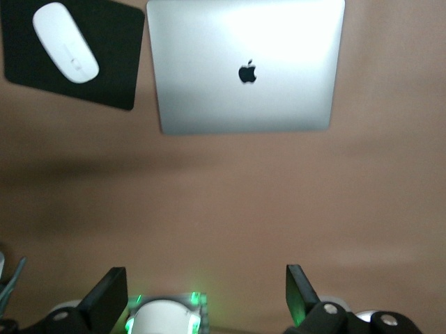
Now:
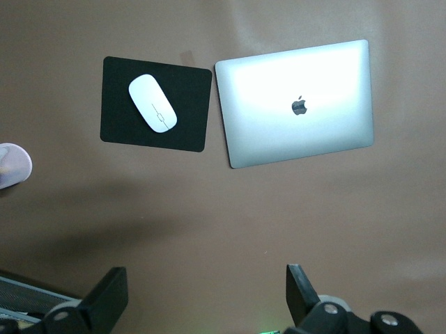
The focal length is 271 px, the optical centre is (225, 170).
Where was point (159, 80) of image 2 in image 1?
[74, 14]
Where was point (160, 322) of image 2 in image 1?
[85, 274]
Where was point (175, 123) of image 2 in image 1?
[96, 73]
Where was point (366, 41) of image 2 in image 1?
[343, 1]
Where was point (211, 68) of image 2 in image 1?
[143, 8]
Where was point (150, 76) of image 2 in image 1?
[63, 6]
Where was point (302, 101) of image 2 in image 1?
[252, 68]
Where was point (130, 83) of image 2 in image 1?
[35, 13]
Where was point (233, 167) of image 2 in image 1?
[164, 133]
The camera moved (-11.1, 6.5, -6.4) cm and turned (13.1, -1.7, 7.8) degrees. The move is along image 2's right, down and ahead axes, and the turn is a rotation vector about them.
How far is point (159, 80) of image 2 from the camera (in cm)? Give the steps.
Match in image 1: (74, 14)
Lens distortion: small
Without the rotation = (74, 14) rotated by (-13.1, 1.7, -7.8) degrees = (83, 108)
Shift in x = 83 - 159 = -76 px
Pixels from centre = 83 - 225 = -142 px
Depth = (focal length · move right - pixels from centre · move ahead) / shift = (271 · (-11.1) - (-142) · (-6.4)) / (-76) = (-3008.1 - 908.8) / (-76) = -3916.9 / (-76) = 51.5 cm
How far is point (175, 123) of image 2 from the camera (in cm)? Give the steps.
Match in image 1: (96, 73)
Lens distortion: small
Without the rotation = (96, 73) rotated by (-13.1, 1.7, -7.8) degrees = (104, 156)
Shift in x = 104 - 175 = -71 px
Pixels from centre = 104 - 225 = -121 px
Depth = (focal length · move right - pixels from centre · move ahead) / shift = (271 · (-11.1) - (-121) · (-6.4)) / (-71) = (-3008.1 - 774.4) / (-71) = -3782.5 / (-71) = 53.3 cm
